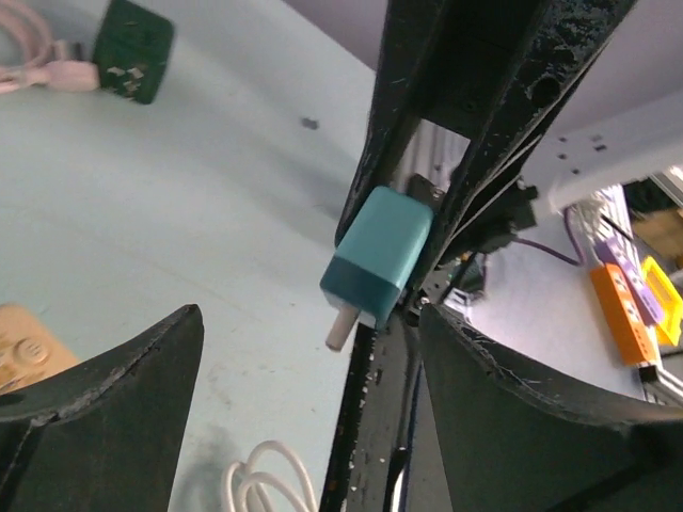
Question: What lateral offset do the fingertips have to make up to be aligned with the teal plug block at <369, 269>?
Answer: Right by 2.0 cm

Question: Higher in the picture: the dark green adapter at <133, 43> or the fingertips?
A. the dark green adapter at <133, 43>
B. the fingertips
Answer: A

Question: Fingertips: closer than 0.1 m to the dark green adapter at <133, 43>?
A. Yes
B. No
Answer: B

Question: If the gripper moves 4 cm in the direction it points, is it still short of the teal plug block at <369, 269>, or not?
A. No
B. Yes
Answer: A

